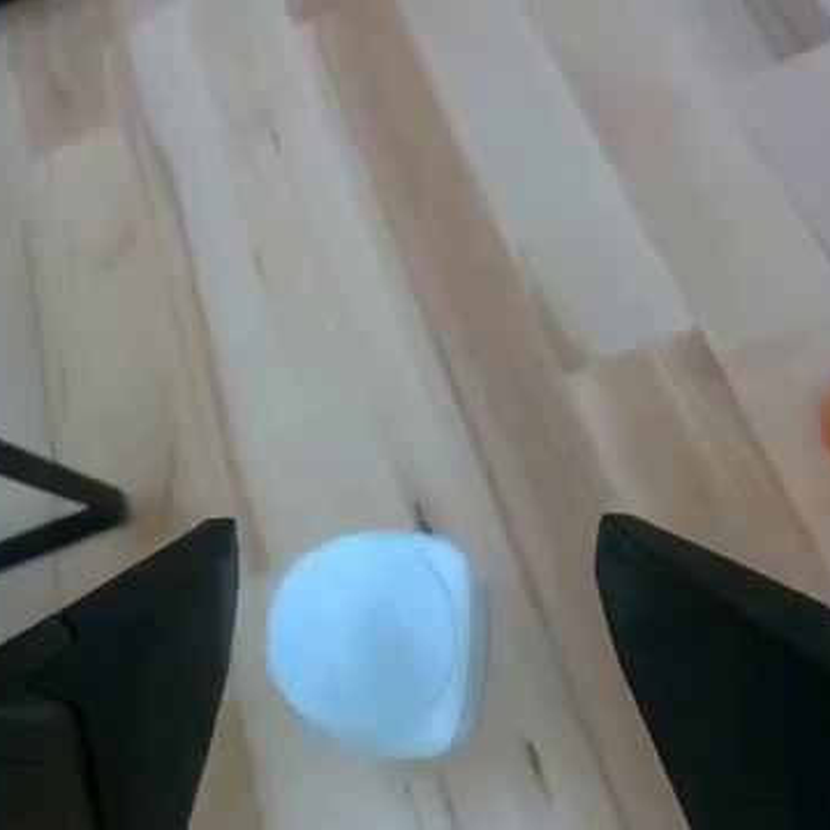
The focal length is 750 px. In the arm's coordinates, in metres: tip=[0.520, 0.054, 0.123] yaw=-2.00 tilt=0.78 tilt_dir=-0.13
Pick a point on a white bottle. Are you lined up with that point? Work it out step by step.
White bottle: pixel (375, 641)
Where the gripper would land, going straight down: (456, 593)
Offset right in the image ~ -0.016 m
Offset up in the image ~ -0.009 m
Image right, in the arm's axes = (cos(yaw), sin(yaw)) = (cos(-2.00), sin(-2.00)) = (-0.416, -0.909)
Image up, in the arm's axes = (-sin(yaw), cos(yaw)) = (0.909, -0.416)
Move = offset right * image right + offset up * image up = -0.016 * (-0.416, -0.909) + (-0.009) * (0.909, -0.416) = (-0.002, 0.018) m
New position = tip + move = (0.520, 0.054) + (-0.002, 0.018) = (0.518, 0.072) m
Distance to move = sqrt((-0.002)**2 + 0.018**2) = 0.018 m
Lined up (within 0.02 m)? 0.018 < 0.02, so yes
